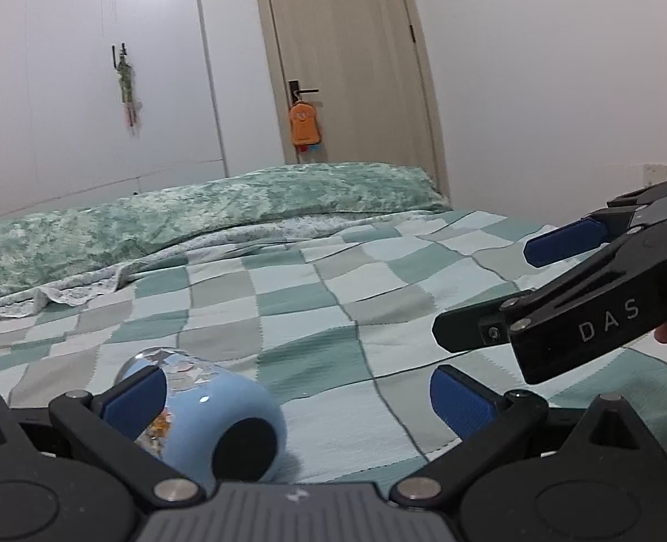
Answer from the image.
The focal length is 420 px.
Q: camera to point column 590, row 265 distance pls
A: 14 centimetres
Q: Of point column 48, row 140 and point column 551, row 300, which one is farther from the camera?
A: point column 48, row 140
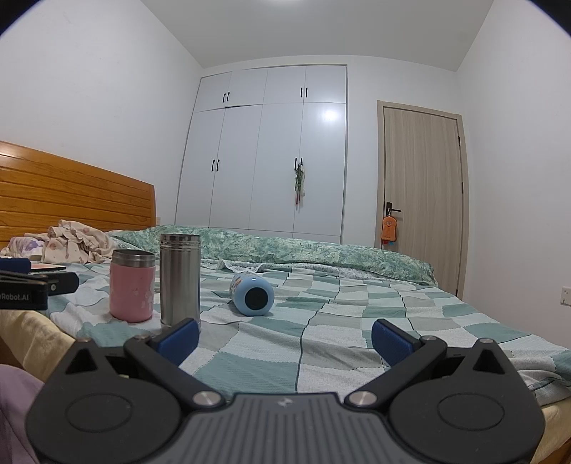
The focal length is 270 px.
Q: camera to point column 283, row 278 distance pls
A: 99 centimetres
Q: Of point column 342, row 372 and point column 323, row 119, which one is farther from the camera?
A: point column 323, row 119
